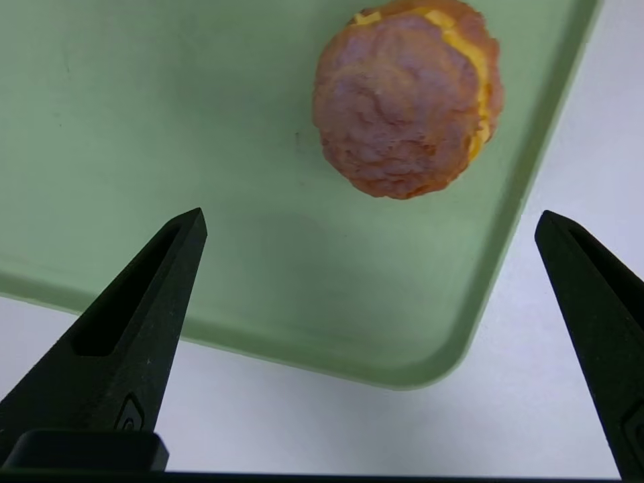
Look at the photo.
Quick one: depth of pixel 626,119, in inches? 8
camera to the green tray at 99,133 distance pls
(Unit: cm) 21
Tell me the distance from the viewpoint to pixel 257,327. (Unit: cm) 24
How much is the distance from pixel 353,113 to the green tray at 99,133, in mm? 133
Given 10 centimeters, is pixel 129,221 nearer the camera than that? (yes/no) no
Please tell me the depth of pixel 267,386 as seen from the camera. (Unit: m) 0.25
